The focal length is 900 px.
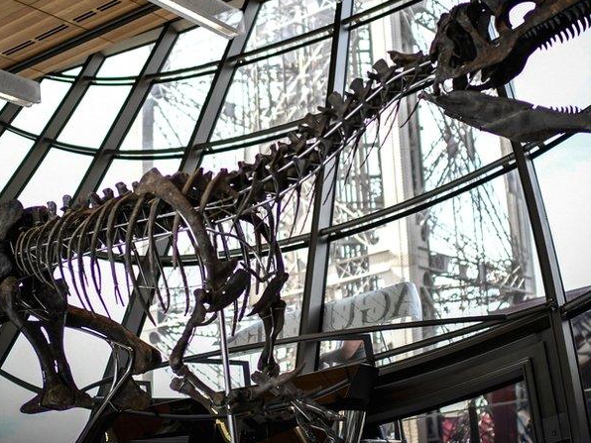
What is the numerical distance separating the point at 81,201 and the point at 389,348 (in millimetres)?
3354

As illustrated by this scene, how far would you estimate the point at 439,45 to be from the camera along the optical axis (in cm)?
373

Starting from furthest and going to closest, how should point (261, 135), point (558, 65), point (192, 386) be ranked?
1. point (261, 135)
2. point (558, 65)
3. point (192, 386)

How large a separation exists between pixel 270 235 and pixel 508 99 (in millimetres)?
1426

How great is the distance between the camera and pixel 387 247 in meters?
7.84

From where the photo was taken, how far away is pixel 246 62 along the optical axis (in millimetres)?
9438

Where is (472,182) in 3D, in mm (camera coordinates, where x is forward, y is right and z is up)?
(7356, 1422, 313)

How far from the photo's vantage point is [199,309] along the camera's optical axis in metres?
4.19

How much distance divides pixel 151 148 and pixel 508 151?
4117mm

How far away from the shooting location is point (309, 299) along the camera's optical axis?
7.78 meters

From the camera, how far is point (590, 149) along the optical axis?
675 centimetres

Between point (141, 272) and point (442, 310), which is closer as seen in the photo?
point (141, 272)

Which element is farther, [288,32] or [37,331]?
[288,32]

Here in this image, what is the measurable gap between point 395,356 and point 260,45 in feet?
12.5

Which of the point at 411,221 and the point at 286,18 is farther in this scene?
the point at 286,18

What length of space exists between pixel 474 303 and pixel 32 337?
142 inches

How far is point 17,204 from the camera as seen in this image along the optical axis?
17.7ft

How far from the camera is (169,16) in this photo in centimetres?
959

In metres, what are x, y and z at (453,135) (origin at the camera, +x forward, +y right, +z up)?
(7.81, 1.35, 0.74)

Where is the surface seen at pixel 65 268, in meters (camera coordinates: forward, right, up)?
(12.27, -3.19, -0.65)

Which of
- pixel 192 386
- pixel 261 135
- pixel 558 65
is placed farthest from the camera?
pixel 261 135

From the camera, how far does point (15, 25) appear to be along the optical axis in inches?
343

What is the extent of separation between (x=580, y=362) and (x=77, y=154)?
596cm
